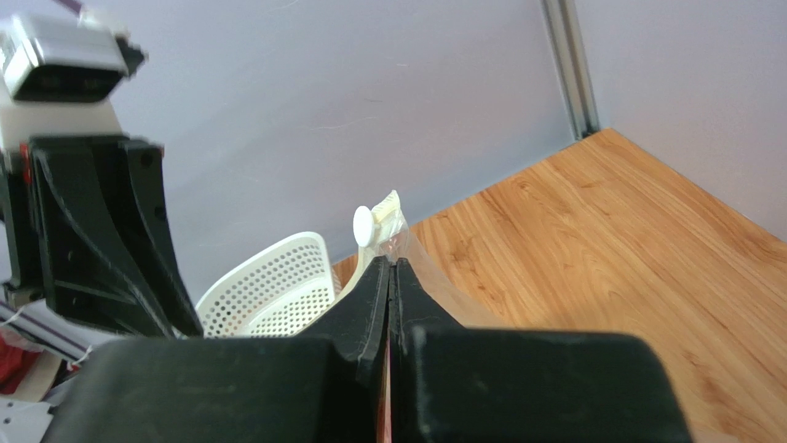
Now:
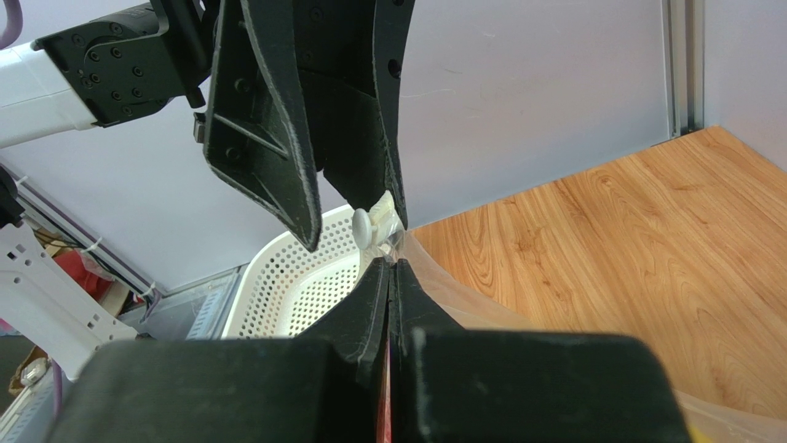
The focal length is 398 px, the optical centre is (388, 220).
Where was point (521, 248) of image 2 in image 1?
[456, 259]
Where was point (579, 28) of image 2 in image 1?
[480, 53]
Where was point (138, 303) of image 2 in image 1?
[73, 371]
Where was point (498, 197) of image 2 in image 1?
[433, 212]
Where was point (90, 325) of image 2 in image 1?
[12, 403]
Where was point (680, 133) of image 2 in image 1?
[581, 136]
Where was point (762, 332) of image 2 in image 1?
[659, 304]
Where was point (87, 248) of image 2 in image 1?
[7, 320]
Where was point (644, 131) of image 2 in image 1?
[552, 138]
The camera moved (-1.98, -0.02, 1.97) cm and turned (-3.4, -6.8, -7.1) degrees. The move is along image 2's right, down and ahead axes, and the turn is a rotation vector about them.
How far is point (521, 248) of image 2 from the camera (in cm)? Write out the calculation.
In image 1: (456, 259)
Lens distortion: small
Without the rotation = (456, 259) rotated by (3.4, 6.8, 7.1) degrees = (501, 247)
Parallax in x = 501 - 521 = -20 px
Pixels from centre = 501 - 388 = 113 px
Depth = (focal length * move right - pixels from centre * move ahead) / parallax = (398 * (-1.98) - 113 * 1.97) / (-20) = (-788.04 - 222.61) / (-20) = -1010.65 / (-20) = 50.5 cm
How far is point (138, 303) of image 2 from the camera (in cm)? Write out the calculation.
In image 1: (73, 371)
Lens distortion: small
Without the rotation = (73, 371) rotated by (3.4, 6.8, 7.1) degrees = (135, 300)
Parallax in x = 135 - 138 = -3 px, too small to triangulate
Depth by eye: about 88.4 cm
